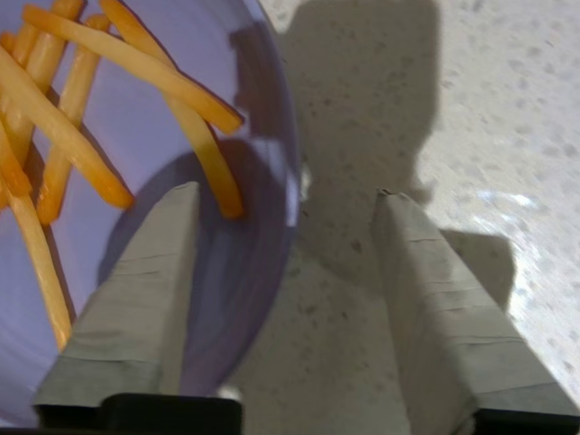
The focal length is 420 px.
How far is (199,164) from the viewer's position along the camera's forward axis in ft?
0.53

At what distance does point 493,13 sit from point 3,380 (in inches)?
9.29

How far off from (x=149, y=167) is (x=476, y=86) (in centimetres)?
12.2

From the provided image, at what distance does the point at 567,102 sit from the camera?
0.14m

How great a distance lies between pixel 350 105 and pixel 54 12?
0.417 ft

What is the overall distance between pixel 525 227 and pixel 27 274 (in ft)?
0.65

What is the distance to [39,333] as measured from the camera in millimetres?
177

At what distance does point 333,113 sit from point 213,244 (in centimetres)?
6.5

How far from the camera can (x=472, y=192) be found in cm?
14.7

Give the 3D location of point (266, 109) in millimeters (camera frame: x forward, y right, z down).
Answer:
(148, -9, -38)

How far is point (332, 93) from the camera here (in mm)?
155

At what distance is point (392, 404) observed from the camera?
0.16m

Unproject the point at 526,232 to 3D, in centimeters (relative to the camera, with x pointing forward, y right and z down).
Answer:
(14.5, 7.6, 0.5)

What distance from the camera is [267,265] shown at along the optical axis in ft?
0.49

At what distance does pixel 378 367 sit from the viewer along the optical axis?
0.514ft

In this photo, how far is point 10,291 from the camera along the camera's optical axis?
17.9 cm

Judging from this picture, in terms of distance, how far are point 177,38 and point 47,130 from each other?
6.4 cm

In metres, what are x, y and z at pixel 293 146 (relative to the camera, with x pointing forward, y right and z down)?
(0.141, 0.001, -0.024)
